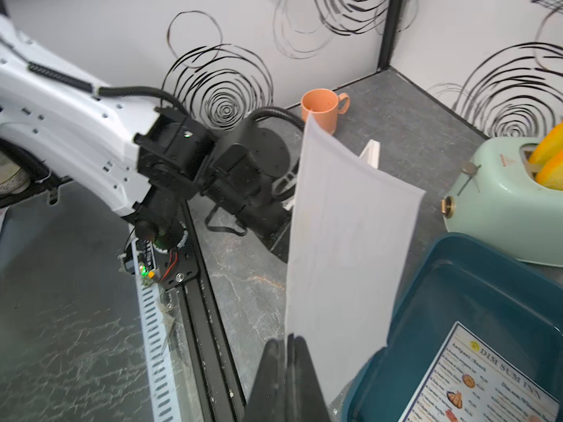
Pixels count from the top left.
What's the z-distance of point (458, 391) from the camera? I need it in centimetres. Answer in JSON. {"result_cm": 38.7}
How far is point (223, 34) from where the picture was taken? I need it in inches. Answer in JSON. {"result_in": 24.4}
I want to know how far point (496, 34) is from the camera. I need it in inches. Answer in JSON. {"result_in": 22.5}
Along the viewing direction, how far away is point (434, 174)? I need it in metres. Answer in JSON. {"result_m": 0.595}
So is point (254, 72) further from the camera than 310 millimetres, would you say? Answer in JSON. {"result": true}
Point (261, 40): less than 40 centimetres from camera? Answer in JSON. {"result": false}
